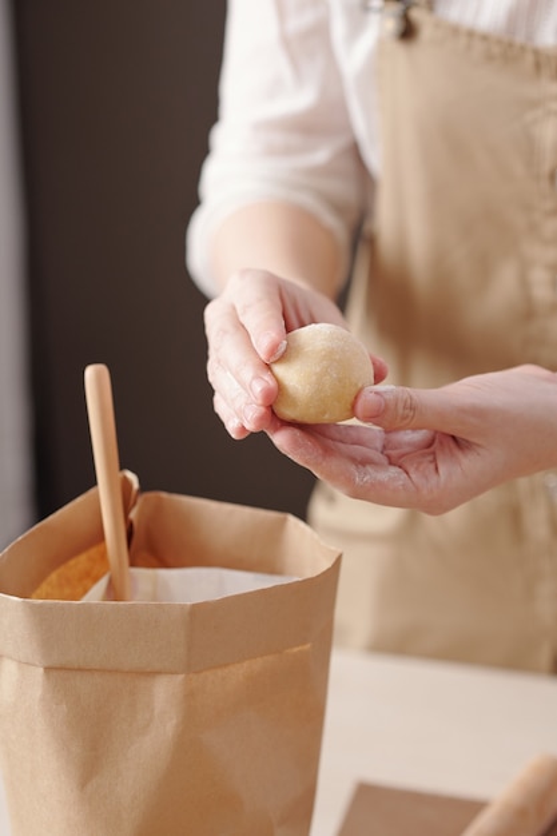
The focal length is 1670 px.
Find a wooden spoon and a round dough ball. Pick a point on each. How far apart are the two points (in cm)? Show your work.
Wooden spoon: at (108, 476), depth ≈ 85.7 cm
Round dough ball: at (321, 374), depth ≈ 90.9 cm
Difference in the image plane ≈ 12.2 cm
Depth difference = 90.9 - 85.7 = 5.2 cm
Straight-line distance = √(difference in the image plane² + depth difference²) = √(12.2² + 5.2²) = 13.3 cm
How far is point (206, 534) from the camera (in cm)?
90.5
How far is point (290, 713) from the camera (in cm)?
82.6
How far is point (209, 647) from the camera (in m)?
0.785
